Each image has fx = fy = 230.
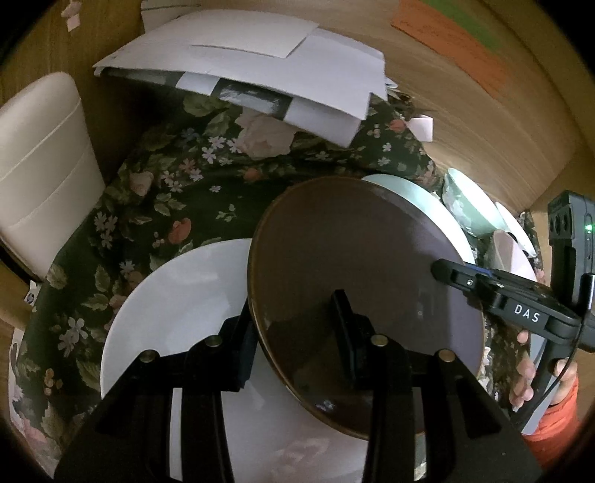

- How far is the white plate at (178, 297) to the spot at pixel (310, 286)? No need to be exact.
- 8 cm
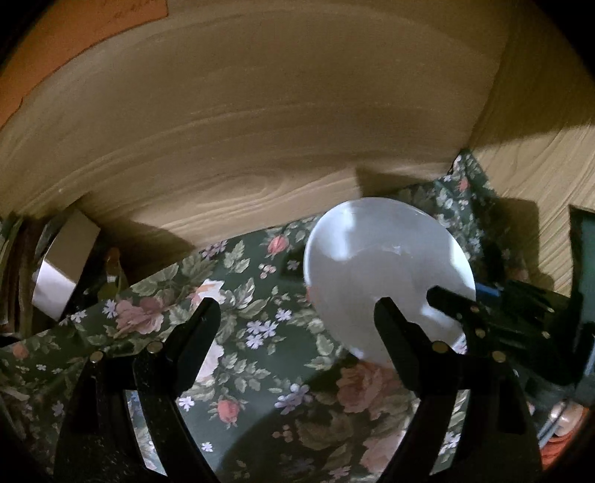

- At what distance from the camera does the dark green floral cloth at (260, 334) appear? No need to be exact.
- 17 cm
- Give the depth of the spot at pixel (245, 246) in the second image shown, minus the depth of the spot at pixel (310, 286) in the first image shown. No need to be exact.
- 9 cm
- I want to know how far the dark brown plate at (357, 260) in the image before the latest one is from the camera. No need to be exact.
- 15 cm
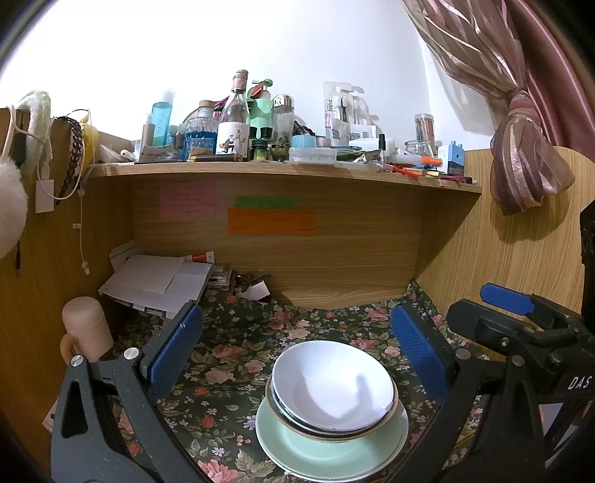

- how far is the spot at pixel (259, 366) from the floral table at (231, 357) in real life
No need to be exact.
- 6 cm
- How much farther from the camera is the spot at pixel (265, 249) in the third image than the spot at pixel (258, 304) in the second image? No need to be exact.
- 35 cm
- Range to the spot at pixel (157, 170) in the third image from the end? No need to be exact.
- 17 cm
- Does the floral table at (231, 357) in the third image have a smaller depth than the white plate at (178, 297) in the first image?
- No
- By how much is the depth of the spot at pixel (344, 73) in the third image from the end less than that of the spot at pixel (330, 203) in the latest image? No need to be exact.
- 43 cm
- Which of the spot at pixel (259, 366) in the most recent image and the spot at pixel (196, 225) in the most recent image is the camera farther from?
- The spot at pixel (196, 225) in the most recent image
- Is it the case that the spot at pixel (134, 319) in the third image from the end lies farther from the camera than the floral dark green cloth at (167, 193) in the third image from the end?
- No
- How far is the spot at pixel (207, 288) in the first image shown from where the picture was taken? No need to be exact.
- 13 cm
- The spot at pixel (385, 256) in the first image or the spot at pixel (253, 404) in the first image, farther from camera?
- The spot at pixel (385, 256) in the first image
